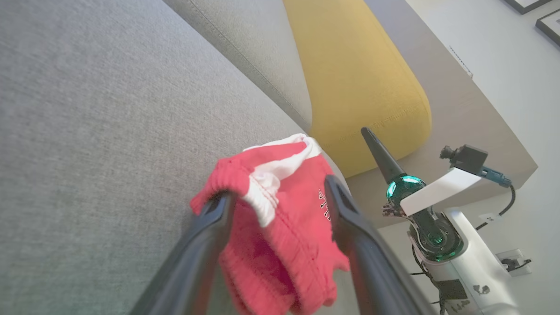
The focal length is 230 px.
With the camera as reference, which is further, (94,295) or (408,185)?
(408,185)

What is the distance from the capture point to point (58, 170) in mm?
96

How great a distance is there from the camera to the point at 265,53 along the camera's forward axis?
0.529 metres

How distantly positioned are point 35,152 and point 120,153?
3.5 centimetres

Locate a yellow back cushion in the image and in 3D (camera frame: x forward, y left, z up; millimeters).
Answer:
[354,80], at (781, -251, 261)

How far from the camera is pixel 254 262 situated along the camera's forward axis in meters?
0.127

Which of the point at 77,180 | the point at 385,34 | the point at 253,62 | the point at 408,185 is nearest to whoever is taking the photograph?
the point at 77,180

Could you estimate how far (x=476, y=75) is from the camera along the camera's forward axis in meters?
1.114

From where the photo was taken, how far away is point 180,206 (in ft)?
0.459

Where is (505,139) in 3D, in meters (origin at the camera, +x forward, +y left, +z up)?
(0.735, -0.749, 0.059)

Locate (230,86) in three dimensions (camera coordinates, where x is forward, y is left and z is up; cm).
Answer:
(27.0, 5.8, 8.3)

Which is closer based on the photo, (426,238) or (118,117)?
(118,117)

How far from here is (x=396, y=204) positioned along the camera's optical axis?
0.274m

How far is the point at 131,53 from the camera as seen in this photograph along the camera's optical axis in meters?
0.157

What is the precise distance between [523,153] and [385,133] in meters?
0.447

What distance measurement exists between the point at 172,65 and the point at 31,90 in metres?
0.107

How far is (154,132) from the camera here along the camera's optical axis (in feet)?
0.478

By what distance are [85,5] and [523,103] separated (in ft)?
4.806
